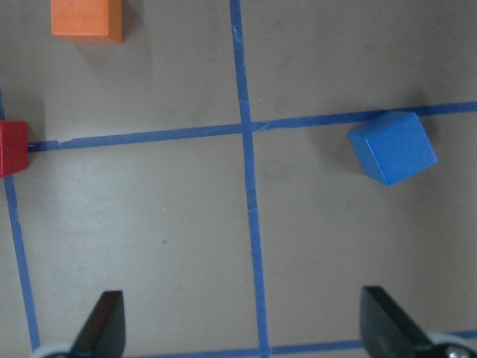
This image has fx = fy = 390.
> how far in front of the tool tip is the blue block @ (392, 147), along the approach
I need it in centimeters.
18.2
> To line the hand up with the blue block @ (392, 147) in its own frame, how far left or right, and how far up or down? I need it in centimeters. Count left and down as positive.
-14.4, -4.6
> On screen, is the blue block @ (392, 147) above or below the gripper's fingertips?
above
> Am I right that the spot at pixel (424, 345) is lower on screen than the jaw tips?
yes
